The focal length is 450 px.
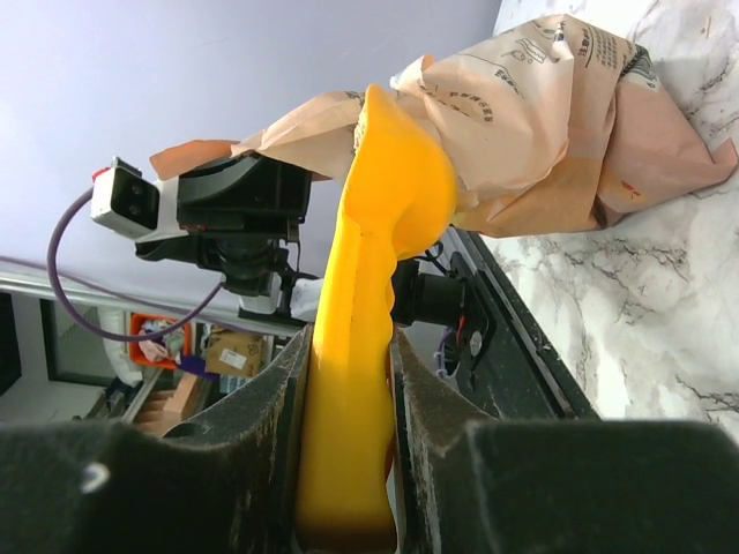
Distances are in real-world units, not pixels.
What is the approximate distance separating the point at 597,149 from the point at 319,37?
57.3 centimetres

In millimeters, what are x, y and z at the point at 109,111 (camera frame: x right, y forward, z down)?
(-436, 741, -278)

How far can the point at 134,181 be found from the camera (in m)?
0.34

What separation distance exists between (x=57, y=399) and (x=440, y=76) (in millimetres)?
3343

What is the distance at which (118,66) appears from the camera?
2.332 feet

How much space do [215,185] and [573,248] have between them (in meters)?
0.28

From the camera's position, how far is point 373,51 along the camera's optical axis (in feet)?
2.32

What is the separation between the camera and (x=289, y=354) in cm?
11.9

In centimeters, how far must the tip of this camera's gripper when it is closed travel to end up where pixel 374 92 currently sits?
11.2

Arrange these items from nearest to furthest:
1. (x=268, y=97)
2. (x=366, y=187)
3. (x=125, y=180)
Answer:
(x=366, y=187) → (x=125, y=180) → (x=268, y=97)

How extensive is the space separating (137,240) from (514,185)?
0.981ft

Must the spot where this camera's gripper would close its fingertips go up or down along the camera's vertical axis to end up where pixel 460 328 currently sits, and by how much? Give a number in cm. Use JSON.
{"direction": "down", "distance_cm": 4.2}

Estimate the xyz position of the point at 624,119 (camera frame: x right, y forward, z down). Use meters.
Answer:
(0.142, 0.254, -0.091)

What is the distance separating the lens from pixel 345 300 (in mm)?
134

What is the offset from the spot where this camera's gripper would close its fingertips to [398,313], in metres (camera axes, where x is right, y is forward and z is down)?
(0.037, 0.393, 0.021)

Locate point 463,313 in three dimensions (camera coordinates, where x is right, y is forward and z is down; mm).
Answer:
(113, 565, 42)

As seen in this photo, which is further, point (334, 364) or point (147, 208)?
point (147, 208)

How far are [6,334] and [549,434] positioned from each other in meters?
3.56

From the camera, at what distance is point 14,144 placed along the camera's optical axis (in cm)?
76.3

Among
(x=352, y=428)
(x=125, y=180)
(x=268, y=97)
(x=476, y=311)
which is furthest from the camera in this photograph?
(x=268, y=97)

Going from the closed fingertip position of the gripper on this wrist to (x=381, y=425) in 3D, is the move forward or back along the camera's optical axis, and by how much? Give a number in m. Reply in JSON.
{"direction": "back", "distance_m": 0.040}

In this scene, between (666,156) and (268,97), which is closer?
(666,156)

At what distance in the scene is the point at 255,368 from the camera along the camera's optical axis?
2.52 metres

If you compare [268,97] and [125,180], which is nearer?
[125,180]

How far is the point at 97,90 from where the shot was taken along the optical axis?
726 millimetres

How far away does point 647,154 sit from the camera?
9.76 inches

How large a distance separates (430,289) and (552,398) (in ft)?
0.75
